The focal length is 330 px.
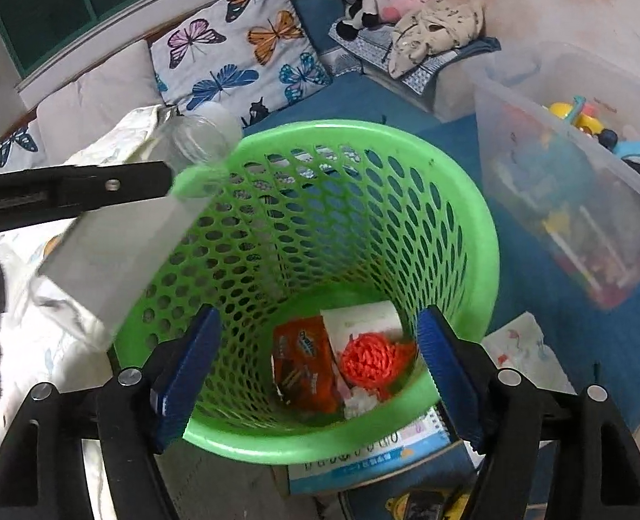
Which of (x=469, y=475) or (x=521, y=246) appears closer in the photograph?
(x=469, y=475)

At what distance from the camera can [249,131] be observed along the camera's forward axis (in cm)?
103.4

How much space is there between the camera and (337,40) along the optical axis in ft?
3.460

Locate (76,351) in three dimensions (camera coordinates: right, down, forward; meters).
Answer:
(-0.182, 0.075, 0.196)

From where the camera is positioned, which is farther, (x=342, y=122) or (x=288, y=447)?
(x=342, y=122)

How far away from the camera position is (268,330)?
1.388ft

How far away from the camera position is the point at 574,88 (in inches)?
18.39

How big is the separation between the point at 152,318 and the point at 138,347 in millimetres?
43

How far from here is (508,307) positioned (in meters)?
0.431

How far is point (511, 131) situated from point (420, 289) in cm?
29.6

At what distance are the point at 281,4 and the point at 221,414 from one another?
1.233 m

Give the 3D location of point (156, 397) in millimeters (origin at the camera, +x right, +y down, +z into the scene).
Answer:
(-41, 36, 73)

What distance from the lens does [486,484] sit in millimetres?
47

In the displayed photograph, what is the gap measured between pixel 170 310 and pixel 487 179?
0.562 meters

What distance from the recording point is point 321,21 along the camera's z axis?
1045 millimetres

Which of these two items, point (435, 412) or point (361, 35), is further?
point (361, 35)

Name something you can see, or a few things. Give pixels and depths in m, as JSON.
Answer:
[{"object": "green basket", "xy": [451, 210], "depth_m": 0.227}]

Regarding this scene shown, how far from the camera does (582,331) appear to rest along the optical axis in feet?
1.205
